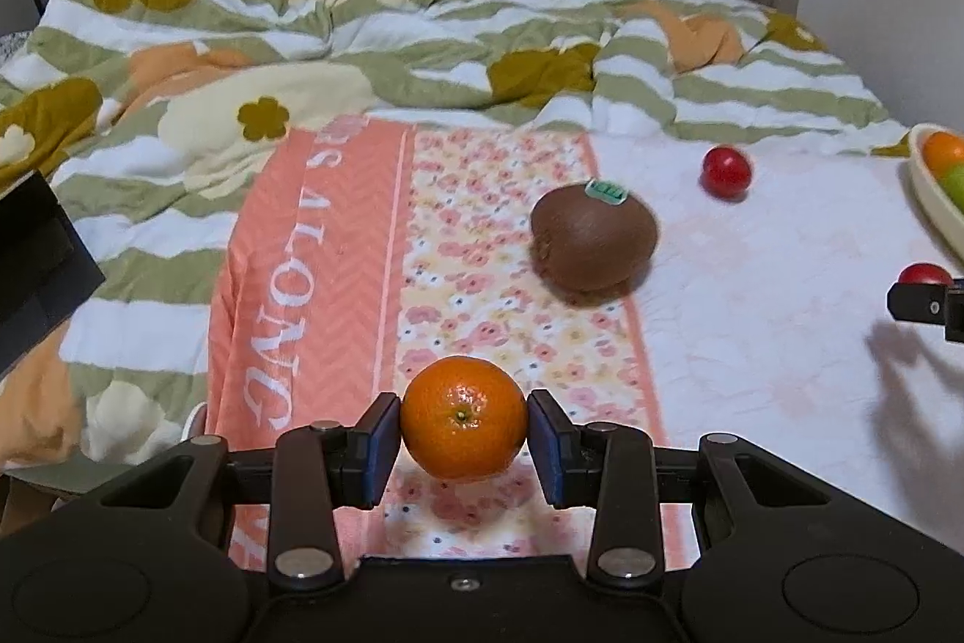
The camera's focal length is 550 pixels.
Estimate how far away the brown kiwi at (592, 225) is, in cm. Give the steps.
Actual span: about 4.8 cm
Opposite edges: (585, 183), (604, 289)
Span in pixels = sqrt((604 - 585)^2 + (289 - 183)^2) = 108 px
Depth = focal length * actual span / span in pixels = 550 * 4.8 / 108 = 24.4 cm
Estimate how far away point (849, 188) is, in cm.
32.0
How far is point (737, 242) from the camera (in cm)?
27.9
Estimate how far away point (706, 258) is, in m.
0.270
